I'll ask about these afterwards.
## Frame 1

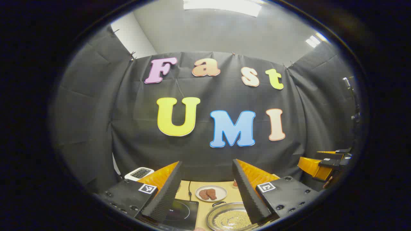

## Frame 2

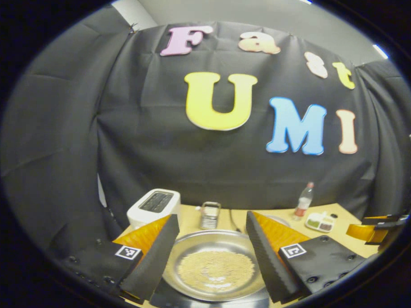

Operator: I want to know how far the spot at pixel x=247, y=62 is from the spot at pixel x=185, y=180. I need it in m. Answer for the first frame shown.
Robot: 1.484 metres.
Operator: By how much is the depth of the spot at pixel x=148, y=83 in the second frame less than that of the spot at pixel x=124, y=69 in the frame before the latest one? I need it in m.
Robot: 0.192 metres.
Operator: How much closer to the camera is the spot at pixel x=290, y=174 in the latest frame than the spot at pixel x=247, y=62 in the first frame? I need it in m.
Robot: 0.294 metres.
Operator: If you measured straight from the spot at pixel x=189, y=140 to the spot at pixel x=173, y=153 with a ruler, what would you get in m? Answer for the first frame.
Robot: 0.176 metres.
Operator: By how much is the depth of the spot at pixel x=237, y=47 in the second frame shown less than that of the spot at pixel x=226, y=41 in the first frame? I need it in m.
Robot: 1.222 metres.
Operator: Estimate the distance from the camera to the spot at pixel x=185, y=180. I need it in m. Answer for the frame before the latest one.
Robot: 0.691 metres.
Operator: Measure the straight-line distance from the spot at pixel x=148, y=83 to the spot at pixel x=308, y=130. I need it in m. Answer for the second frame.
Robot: 0.917 metres.
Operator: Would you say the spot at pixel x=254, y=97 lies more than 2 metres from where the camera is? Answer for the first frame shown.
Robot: No.
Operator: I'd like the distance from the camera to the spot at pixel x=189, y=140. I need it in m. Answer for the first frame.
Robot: 0.742 metres.
